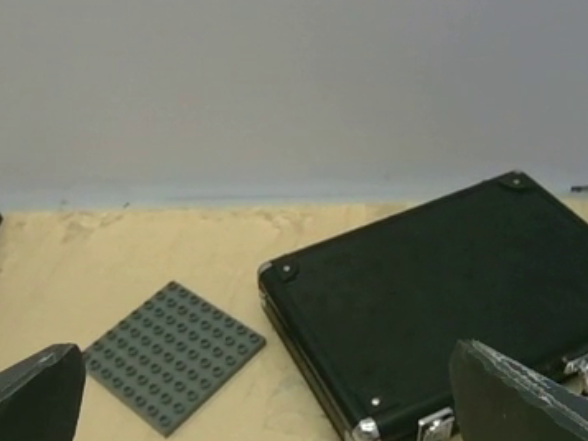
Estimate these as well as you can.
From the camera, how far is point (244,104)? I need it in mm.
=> 703mm
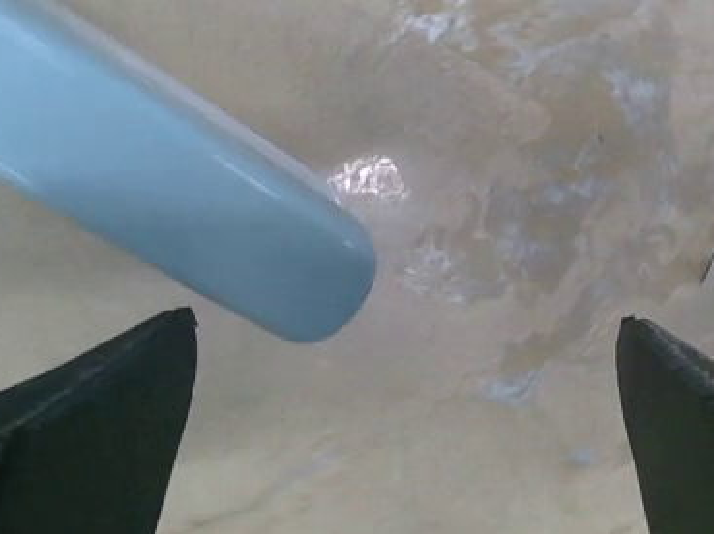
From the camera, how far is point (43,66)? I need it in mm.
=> 132mm
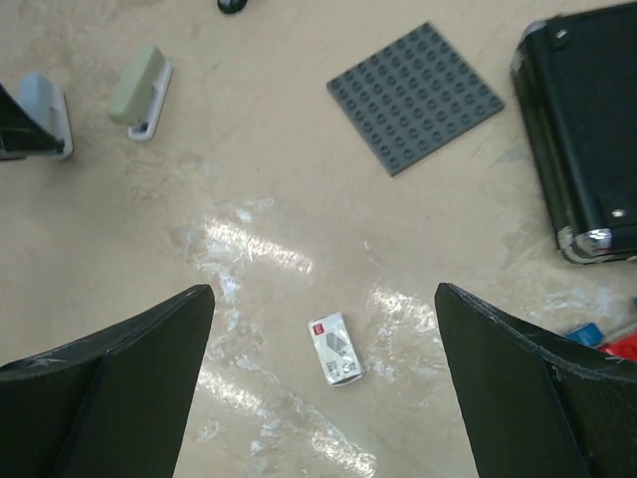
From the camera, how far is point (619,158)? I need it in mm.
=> 283mm
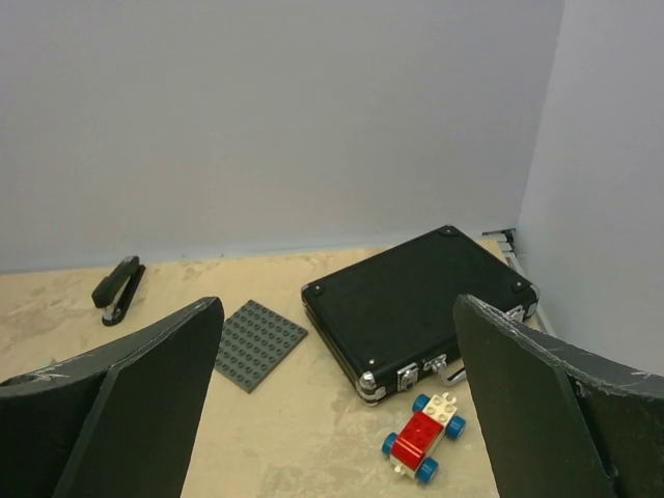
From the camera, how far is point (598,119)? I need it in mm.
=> 499mm
